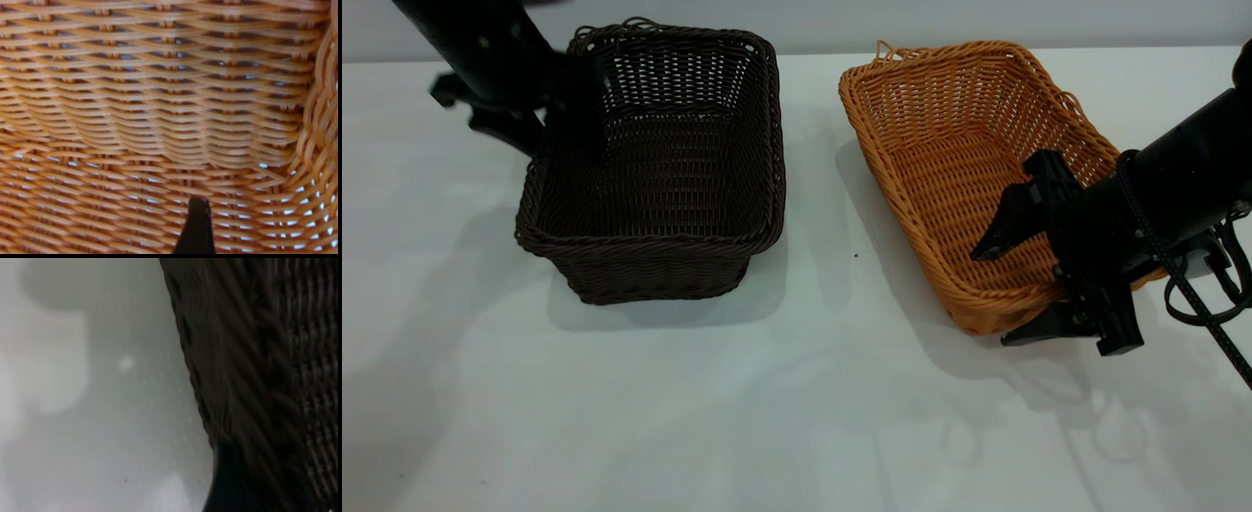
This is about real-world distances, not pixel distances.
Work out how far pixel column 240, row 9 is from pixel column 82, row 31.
Roughly 3.0 inches.

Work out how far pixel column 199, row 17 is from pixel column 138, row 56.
Roughly 1.5 inches.

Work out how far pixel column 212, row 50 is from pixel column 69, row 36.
Roughly 2.8 inches.

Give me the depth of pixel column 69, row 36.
Roughly 6.4 inches.

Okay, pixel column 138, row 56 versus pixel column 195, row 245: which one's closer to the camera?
Pixel column 195, row 245.

